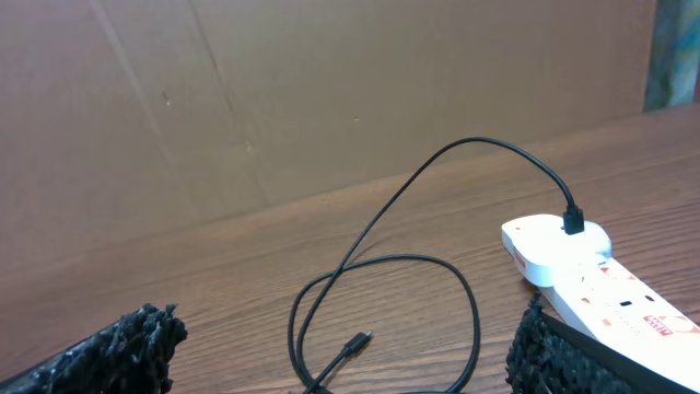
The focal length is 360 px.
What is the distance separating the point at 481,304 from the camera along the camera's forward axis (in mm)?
326

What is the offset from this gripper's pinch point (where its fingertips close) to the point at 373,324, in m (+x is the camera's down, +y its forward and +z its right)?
(0.089, 0.245, 0.026)

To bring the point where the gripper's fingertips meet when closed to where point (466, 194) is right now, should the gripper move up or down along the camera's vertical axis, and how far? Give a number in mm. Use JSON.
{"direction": "up", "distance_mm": 36}

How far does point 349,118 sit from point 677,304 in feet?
1.510

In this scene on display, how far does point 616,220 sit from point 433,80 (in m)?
0.323

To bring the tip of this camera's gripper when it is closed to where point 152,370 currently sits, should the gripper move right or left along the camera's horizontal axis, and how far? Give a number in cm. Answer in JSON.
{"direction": "left", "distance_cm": 4.6}

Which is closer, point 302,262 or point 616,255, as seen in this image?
point 616,255

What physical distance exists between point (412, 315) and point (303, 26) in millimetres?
439

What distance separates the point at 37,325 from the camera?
49.8 centimetres

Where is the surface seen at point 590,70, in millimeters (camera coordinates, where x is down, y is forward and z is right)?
(-201, 566, 392)

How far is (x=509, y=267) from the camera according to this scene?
358 millimetres

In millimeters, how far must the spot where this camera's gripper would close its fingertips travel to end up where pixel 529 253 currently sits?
253

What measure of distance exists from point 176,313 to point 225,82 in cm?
35.4

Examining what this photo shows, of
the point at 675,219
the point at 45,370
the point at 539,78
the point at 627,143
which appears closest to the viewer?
the point at 45,370

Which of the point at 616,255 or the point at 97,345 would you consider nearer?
the point at 97,345

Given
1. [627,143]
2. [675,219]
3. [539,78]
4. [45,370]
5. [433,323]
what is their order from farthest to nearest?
[539,78] > [627,143] > [675,219] > [433,323] > [45,370]

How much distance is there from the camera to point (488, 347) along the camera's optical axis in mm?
286

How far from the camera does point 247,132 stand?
60.2 cm

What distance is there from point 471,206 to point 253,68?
15.42 inches

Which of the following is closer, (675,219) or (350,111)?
(675,219)

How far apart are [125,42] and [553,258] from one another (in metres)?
0.639

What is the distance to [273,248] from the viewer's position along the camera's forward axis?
1.686ft

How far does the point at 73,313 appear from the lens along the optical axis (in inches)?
19.70

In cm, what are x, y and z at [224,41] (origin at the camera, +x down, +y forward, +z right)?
(-23.7, 54.3, -18.8)

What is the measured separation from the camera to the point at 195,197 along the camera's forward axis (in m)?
0.650

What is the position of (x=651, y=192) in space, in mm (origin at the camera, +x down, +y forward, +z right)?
(-4, 404, 350)

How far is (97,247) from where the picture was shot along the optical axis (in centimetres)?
69.1
